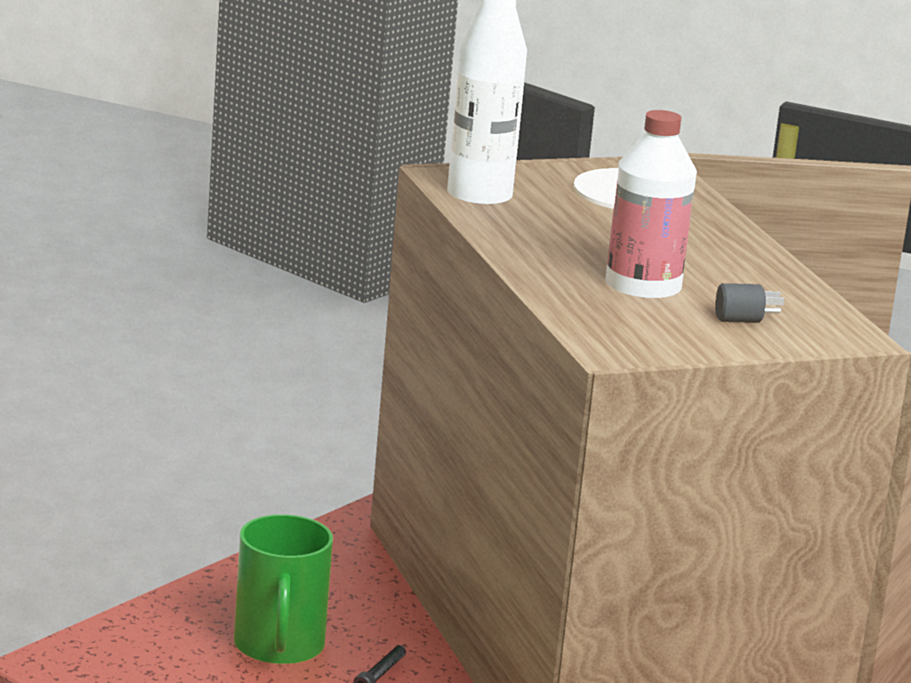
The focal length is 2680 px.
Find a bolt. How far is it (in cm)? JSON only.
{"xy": [381, 666], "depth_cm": 237.7}
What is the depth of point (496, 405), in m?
2.296
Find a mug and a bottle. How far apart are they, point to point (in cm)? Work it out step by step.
Mug: pixel (283, 589), depth ≈ 233.6 cm
Bottle: pixel (652, 212), depth ≈ 222.6 cm
Gap across the image ≈ 45.1 cm
Depth gap = 233.6 - 222.6 = 11.0 cm
Distance = √(gap across the image² + depth gap²) = √(45.1² + 11.0²) = 46.4 cm
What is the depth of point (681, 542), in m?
2.189
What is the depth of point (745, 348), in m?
2.173
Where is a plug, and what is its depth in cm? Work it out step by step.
Location: (745, 302)
Edges: (715, 302), (783, 304)
Apparent size = √((783 - 715)² + (304 - 302)²) = 68 px
True size ≈ 5.7 cm
Depth = focal length × true size / apparent size = 2680 × 5.7 / 68 = 224.6 cm
